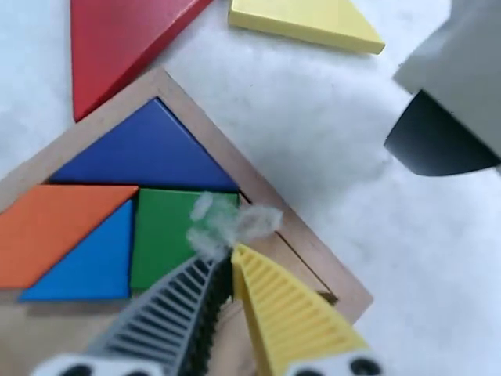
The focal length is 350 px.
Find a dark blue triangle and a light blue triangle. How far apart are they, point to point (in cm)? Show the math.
Dark blue triangle: at (148, 148), depth ≈ 13.1 cm
Light blue triangle: at (90, 262), depth ≈ 12.0 cm
Gap in the image plane ≈ 4.3 cm
Depth gap = 13.1 - 12.0 = 1.1 cm
Straight-line distance = √(gap in the image plane² + depth gap²) = √(4.3² + 1.1²) = 4.4 cm
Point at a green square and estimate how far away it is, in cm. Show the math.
Pixel: (169, 235)
Opposite edges: (134, 239), (189, 244)
Apparent size = √((189 - 134)² + (244 - 239)²) = 55 px
True size ≈ 1.9 cm
Distance from the camera = focal length × true size / apparent size = 350 × 1.9 / 55 = 12.1 cm
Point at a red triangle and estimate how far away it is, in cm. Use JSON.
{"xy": [117, 39], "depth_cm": 14.1}
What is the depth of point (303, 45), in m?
0.160
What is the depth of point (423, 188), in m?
0.150
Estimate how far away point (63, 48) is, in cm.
14.7
